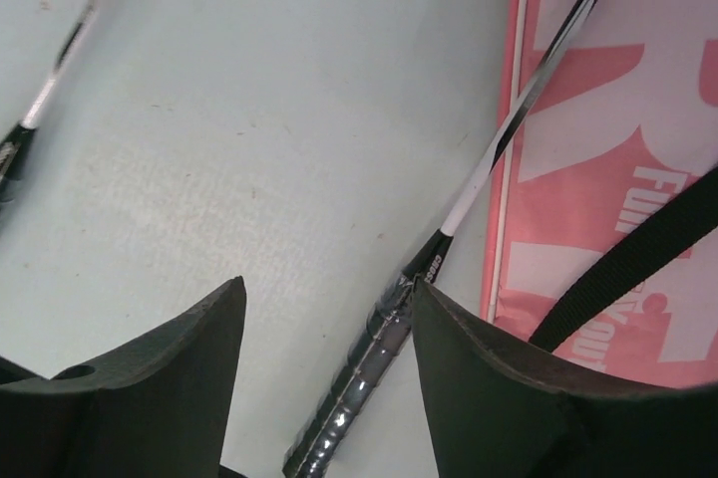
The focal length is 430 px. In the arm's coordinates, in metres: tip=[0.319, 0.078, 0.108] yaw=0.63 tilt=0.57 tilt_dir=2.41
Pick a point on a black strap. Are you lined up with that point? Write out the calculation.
Black strap: pixel (717, 194)
Going straight down, the gripper lands at: (352, 211)
Gap right in the image ≈ 0.153 m
Gap up in the image ≈ 0.025 m
Image right, in the arm's axes = (cos(yaw), sin(yaw)) = (cos(0.63), sin(0.63)) = (0.808, 0.589)
Image up, in the arm's axes = (-sin(yaw), cos(yaw)) = (-0.589, 0.808)
Move = gap right × image right + gap up × image up = 0.153 × (0.808, 0.589) + 0.025 × (-0.589, 0.808) = (0.109, 0.110) m
Goal = tip + move = (0.319, 0.078) + (0.109, 0.110) = (0.428, 0.188) m
Length of the move = √(0.109² + 0.110²) = 0.155 m
Lined up (within 0.02 m)? 0.155 ≥ 0.02, so no
